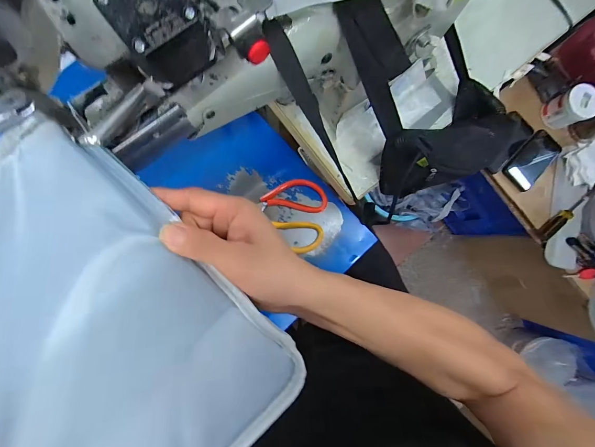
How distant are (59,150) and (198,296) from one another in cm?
15.2

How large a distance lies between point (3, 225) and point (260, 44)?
21.7 cm

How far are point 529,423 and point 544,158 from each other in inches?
29.15

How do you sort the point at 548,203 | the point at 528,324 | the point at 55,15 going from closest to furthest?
the point at 55,15 < the point at 548,203 < the point at 528,324

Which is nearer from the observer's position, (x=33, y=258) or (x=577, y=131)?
(x=33, y=258)

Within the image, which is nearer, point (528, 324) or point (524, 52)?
point (524, 52)

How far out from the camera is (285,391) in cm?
23.9

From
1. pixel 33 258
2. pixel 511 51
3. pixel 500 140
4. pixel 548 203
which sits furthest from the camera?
pixel 548 203

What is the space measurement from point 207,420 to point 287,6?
1.072 feet

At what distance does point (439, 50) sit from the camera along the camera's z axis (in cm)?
41.8

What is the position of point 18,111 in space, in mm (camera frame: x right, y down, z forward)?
(-145, -59, 156)

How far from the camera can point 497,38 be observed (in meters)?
0.430

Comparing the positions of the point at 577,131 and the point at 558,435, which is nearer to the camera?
the point at 558,435

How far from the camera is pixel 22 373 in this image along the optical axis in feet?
0.674

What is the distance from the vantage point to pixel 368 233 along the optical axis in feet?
1.537

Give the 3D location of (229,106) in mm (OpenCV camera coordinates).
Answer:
(-65, -113, 280)

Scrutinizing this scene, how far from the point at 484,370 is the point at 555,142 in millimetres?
722

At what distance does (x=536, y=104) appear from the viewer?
0.692 m

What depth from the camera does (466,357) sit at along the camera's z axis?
0.259m

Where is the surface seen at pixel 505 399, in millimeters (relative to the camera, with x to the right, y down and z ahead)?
(185, 156, 256)

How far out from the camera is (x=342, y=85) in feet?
1.058

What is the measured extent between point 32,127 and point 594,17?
3.667ft

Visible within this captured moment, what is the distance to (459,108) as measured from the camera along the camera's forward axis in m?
0.414
